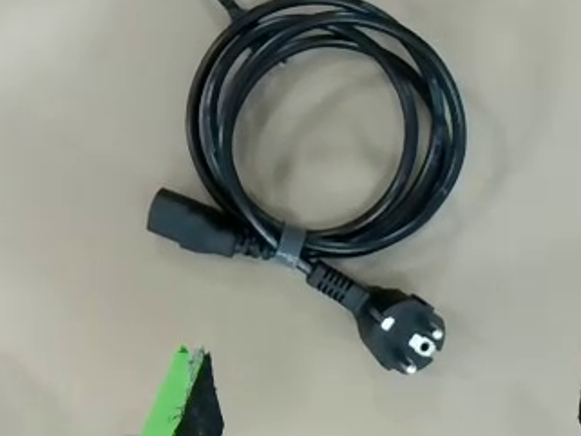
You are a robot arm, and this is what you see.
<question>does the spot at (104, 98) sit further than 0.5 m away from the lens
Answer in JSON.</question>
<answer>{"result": false}</answer>
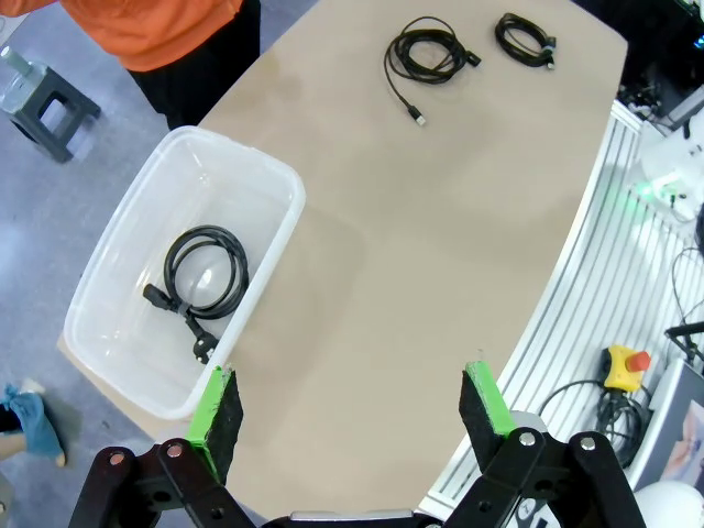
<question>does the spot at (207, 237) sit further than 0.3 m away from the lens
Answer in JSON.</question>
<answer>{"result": true}</answer>
